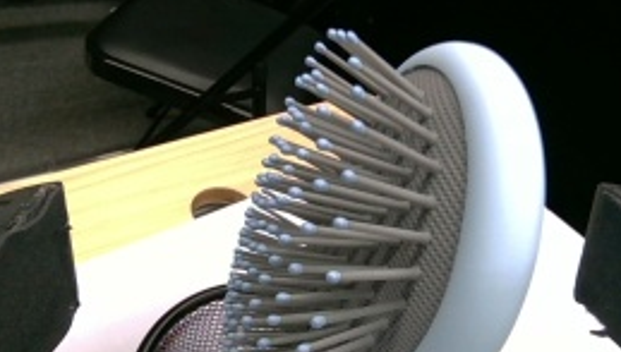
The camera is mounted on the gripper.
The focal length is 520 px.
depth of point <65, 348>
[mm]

261 mm

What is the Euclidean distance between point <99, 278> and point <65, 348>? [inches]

1.8 in

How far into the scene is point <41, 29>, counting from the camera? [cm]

161.0 cm

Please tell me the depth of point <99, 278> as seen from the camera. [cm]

29.7 cm

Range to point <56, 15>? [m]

1.690 m

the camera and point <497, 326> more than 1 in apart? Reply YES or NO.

YES

